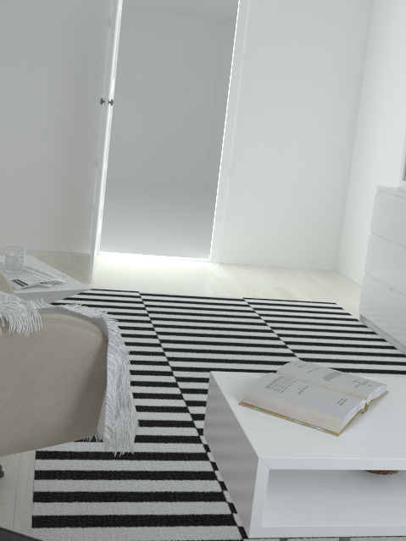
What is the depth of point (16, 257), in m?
2.470
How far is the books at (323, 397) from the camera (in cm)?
171.7
